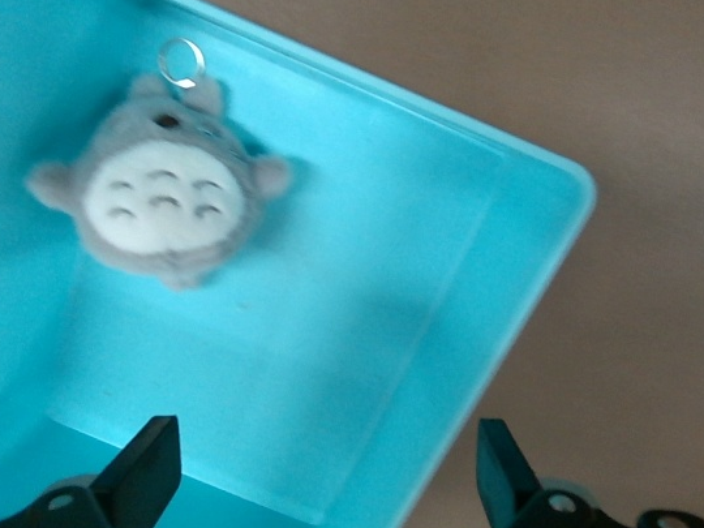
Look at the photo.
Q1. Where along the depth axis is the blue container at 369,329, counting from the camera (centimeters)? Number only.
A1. 32.5

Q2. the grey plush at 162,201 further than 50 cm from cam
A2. No.

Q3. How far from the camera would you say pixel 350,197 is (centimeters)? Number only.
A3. 29.7

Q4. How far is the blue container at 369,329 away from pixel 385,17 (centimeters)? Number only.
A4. 18.3

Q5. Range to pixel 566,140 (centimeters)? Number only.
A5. 27.5

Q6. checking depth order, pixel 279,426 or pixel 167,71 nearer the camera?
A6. pixel 167,71

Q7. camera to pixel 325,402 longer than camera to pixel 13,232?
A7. Yes.

